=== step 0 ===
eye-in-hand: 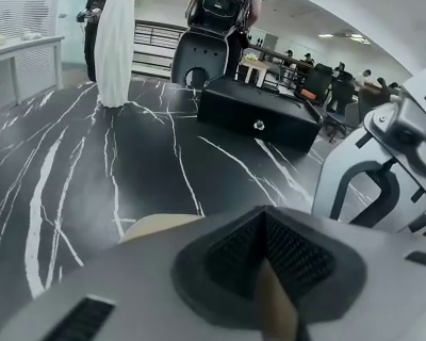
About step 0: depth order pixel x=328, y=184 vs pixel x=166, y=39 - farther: pixel x=166, y=39
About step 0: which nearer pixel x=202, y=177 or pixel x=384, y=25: pixel x=202, y=177
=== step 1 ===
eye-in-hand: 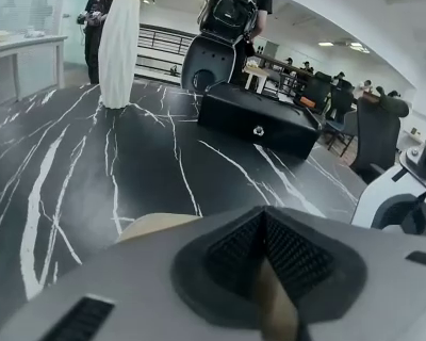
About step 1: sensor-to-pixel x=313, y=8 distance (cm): 151.7
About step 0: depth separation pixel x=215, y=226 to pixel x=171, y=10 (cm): 267.8
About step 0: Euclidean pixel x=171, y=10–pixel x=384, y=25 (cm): 510.8
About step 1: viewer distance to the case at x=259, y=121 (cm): 28.9
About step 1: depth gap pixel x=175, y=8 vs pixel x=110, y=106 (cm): 246.8
